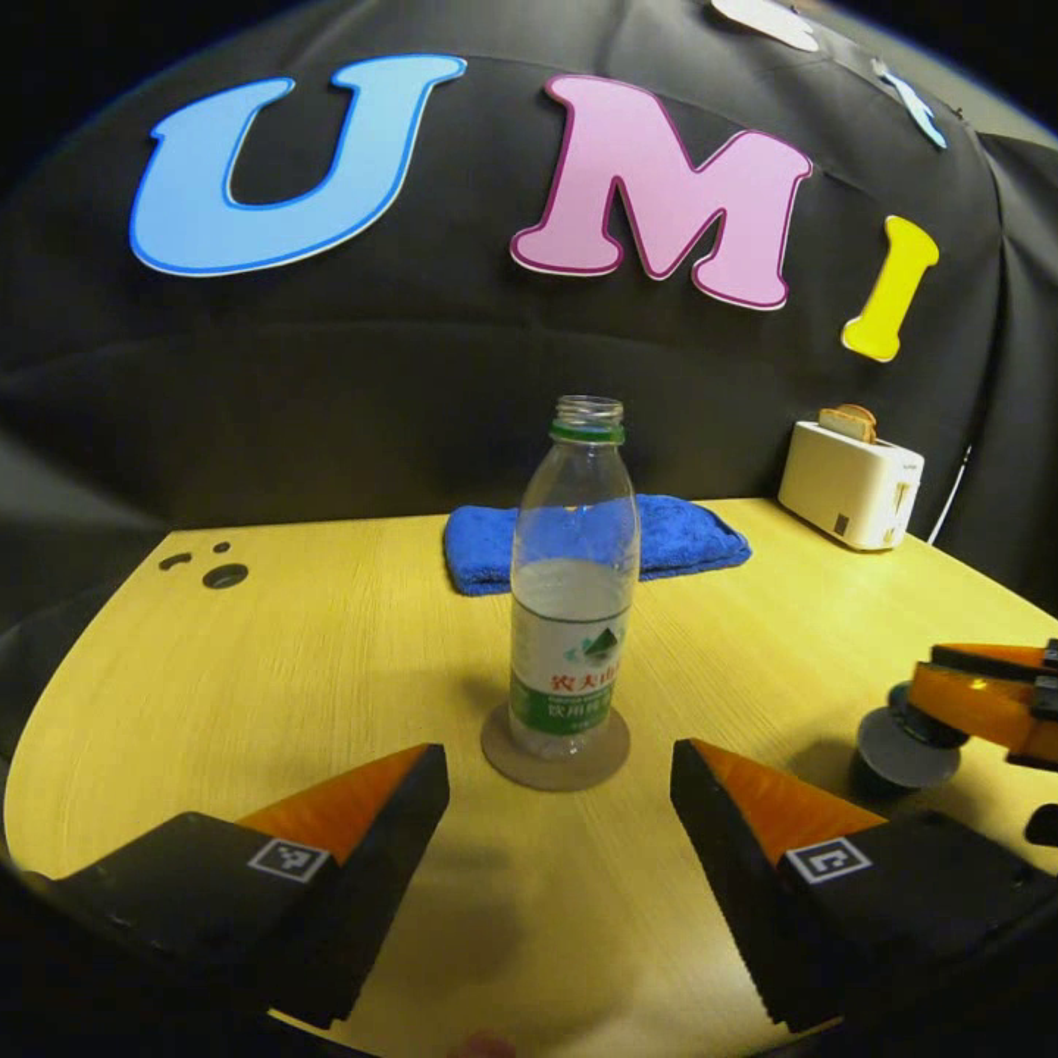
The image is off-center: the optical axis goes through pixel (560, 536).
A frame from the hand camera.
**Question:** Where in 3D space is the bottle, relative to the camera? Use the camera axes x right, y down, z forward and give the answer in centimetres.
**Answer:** (0.8, -0.6, 20.3)

